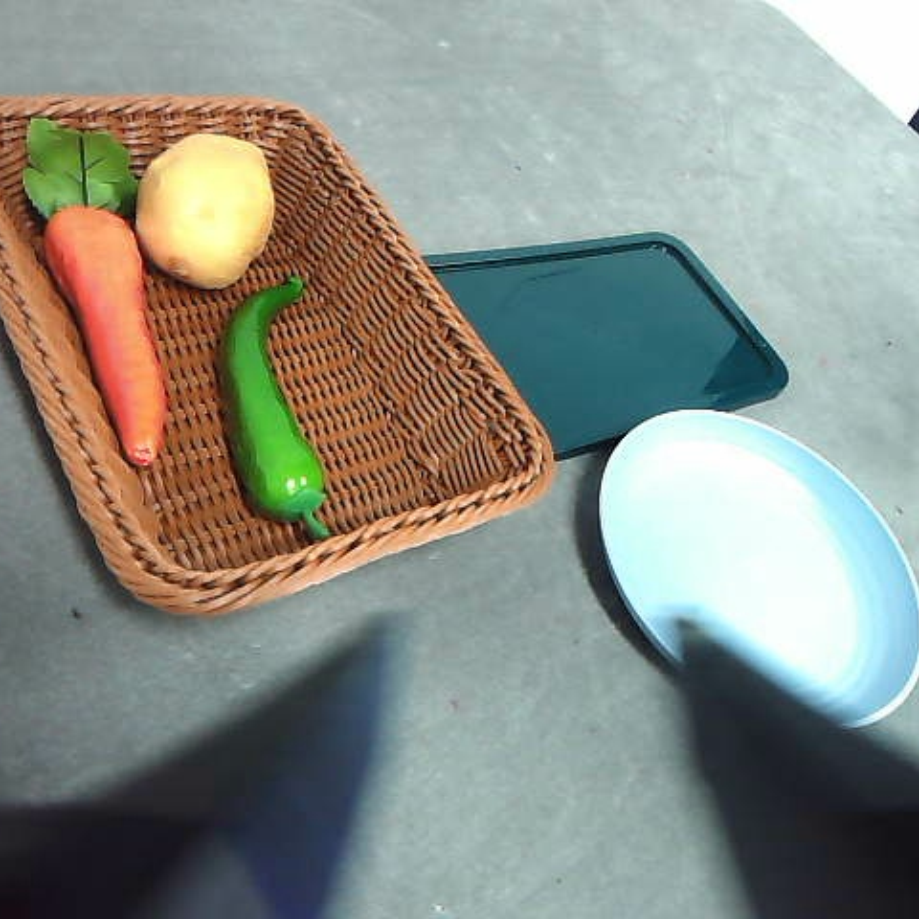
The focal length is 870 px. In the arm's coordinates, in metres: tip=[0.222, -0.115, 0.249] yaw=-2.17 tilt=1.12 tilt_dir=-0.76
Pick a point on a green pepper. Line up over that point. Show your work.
Green pepper: at (263, 410)
Where the gripper would land: below the picture
Gap right in the picture ≈ -0.066 m
Gap up in the picture ≈ 0.208 m
Picture right, in the arm's axes = (cos(yaw), sin(yaw)) = (cos(-2.17), sin(-2.17)) = (-0.564, -0.826)
Picture up, in the arm's axes = (-sin(yaw), cos(yaw)) = (0.826, -0.564)
Move = gap right × picture right + gap up × picture up = -0.066 × (-0.564, -0.826) + 0.208 × (0.826, -0.564) = (0.209, -0.063) m
Target = tip + move = (0.222, -0.115) + (0.209, -0.063) = (0.431, -0.178) m
Distance to move = √(0.209² + (-0.063)²) = 0.218 m
Lined up before moving (within 0.02 m)? 0.218 ≥ 0.02, so no
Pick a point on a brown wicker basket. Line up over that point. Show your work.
Brown wicker basket: at (464, 374)
Where the gripper would land: below the picture
Gap right in the picture ≈ 0.021 m
Gap up in the picture ≈ 0.252 m
Picture right, in the arm's axes = (cos(yaw), sin(yaw)) = (cos(-2.17), sin(-2.17)) = (-0.564, -0.826)
Picture up, in the arm's axes = (-sin(yaw), cos(yaw)) = (0.826, -0.564)
Move = gap right × picture right + gap up × picture up = 0.021 × (-0.564, -0.826) + 0.252 × (0.826, -0.564) = (0.196, -0.159) m
Target = tip + move = (0.222, -0.115) + (0.196, -0.159) = (0.418, -0.274) m
Distance to move = √(0.196² + (-0.159)²) = 0.252 m
Lined up before moving (within 0.02 m)? 0.252 ≥ 0.02, so no
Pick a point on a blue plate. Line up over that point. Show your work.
Blue plate: at (759, 556)
Where the gripper would land: below the picture
Gap right in the picture ≈ 0.215 m
Gap up in the picture ≈ 0.228 m
Picture right, in the arm's axes = (cos(yaw), sin(yaw)) = (cos(-2.17), sin(-2.17)) = (-0.564, -0.826)
Picture up, in the arm's axes = (-sin(yaw), cos(yaw)) = (0.826, -0.564)
Move = gap right × picture right + gap up × picture up = 0.215 × (-0.564, -0.826) + 0.228 × (0.826, -0.564) = (0.067, -0.306) m
Target = tip + move = (0.222, -0.115) + (0.067, -0.306) = (0.289, -0.421) m
Distance to move = √(0.067² + (-0.306)²) = 0.313 m
Lined up before moving (within 0.02 m)? 0.313 ≥ 0.02, so no
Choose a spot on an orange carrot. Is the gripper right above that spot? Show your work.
Orange carrot: at (106, 322)
Where the gripper would land: below the picture
Gap right in the picture ≈ -0.140 m
Gap up in the picture ≈ 0.236 m
Picture right, in the arm's axes = (cos(yaw), sin(yaw)) = (cos(-2.17), sin(-2.17)) = (-0.564, -0.826)
Picture up, in the arm's axes = (-sin(yaw), cos(yaw)) = (0.826, -0.564)
Move = gap right × picture right + gap up × picture up = -0.140 × (-0.564, -0.826) + 0.236 × (0.826, -0.564) = (0.274, -0.017) m
Target = tip + move = (0.222, -0.115) + (0.274, -0.017) = (0.496, -0.132) m
Distance to move = √(0.274² + (-0.017)²) = 0.275 m
Lined up (within 0.02 m)? 0.275 ≥ 0.02, so no
